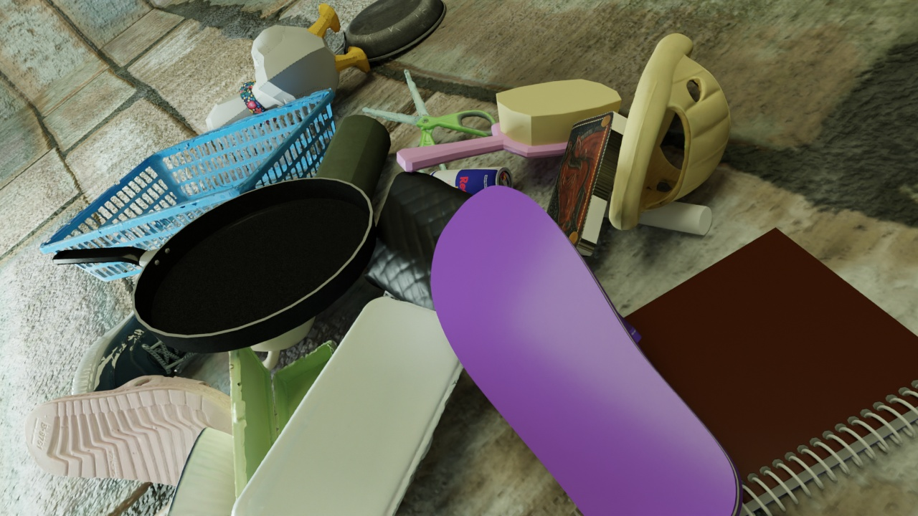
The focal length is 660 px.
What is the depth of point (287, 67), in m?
0.92
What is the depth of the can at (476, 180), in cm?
69.5
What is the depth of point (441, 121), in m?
0.76
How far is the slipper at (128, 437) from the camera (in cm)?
61.6
